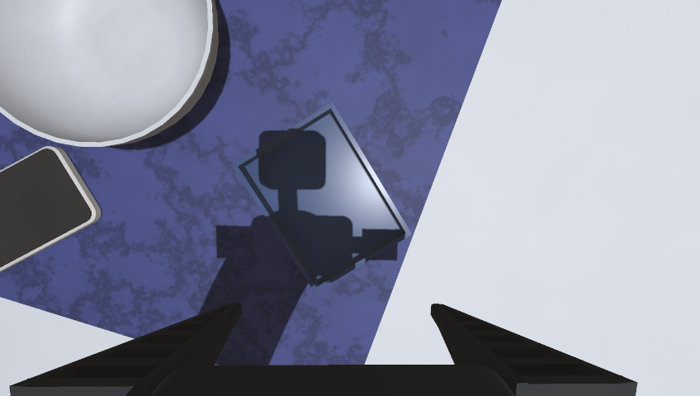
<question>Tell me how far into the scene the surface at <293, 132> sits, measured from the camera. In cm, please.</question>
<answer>22.4 cm</answer>
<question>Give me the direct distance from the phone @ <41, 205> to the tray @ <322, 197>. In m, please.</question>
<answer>0.227 m</answer>
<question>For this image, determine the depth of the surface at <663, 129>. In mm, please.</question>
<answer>246 mm</answer>
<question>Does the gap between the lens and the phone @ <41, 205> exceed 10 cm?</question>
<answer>Yes</answer>
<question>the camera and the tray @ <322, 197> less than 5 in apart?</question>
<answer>No</answer>
